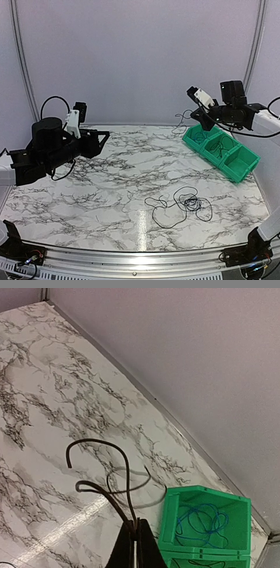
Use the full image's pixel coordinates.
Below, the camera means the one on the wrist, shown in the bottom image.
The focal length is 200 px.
- How much distance separates the camera from the green bin near (168, 519)? (in inches)
- About 13.1 inches.
- does pixel (235, 320) exceed 4.9 inches in distance from the camera
Answer yes or no.
- Yes.
- Can you tell how far pixel (162, 538) is from the camera? (in inches)
- About 12.3 inches.
- If I drew a straight line from pixel (162, 538) to the green bin near (168, 519), how long would it be? (in inches)
- About 1.5 inches.
